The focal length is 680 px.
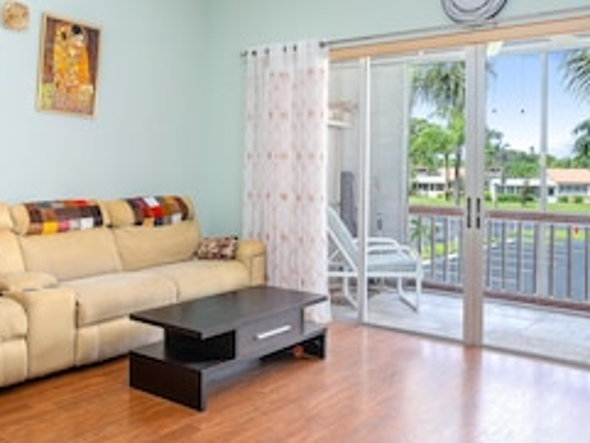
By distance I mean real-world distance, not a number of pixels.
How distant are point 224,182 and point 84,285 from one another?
1883mm

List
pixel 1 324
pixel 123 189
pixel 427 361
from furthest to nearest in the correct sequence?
pixel 123 189
pixel 427 361
pixel 1 324

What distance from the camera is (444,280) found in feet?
17.3

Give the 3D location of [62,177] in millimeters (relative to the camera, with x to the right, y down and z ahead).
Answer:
(-1638, -323, 4684)

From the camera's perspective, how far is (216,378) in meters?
3.58

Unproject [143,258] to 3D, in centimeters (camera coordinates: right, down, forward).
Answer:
(-110, 25, 487)

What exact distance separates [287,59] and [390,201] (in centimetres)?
131

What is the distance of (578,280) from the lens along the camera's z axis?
4.98 metres

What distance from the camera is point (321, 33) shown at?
491 centimetres

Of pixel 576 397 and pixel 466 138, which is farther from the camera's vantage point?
pixel 466 138

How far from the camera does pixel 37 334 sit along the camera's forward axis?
11.7ft

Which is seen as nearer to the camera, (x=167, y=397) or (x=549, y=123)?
(x=167, y=397)

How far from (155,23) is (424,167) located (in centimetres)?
237

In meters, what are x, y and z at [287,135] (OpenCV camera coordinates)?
(-0.06, -0.66, 5.01)

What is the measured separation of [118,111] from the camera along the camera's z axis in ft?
16.4

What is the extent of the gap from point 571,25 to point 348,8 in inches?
61.7

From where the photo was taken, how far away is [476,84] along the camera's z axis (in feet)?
14.2

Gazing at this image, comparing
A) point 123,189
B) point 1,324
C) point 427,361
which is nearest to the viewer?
point 1,324

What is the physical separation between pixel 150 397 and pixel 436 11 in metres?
2.95

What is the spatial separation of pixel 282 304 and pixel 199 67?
2.59 m

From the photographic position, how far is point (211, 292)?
460cm

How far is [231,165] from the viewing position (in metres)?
5.58
